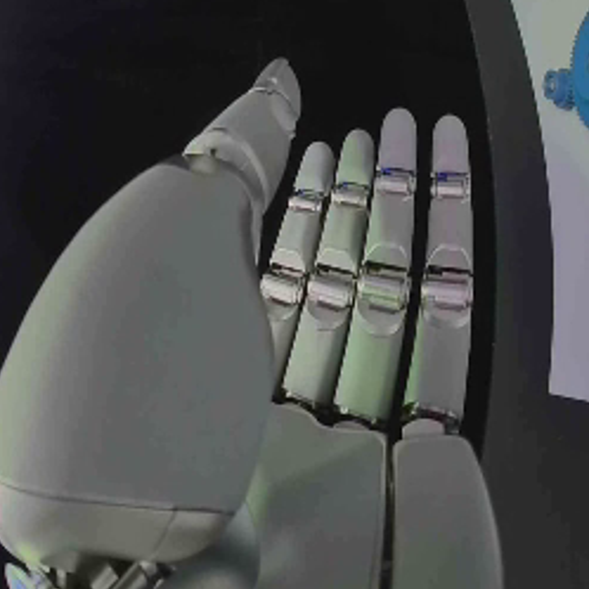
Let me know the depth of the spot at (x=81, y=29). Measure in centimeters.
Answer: 65.9 cm
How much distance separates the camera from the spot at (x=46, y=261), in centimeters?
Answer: 63.3 cm
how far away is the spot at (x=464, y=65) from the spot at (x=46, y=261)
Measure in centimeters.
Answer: 106.3 cm
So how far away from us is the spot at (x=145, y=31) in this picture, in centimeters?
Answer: 65.6 cm
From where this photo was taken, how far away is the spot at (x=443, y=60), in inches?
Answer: 25.1 in
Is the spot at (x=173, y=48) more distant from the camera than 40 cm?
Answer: yes
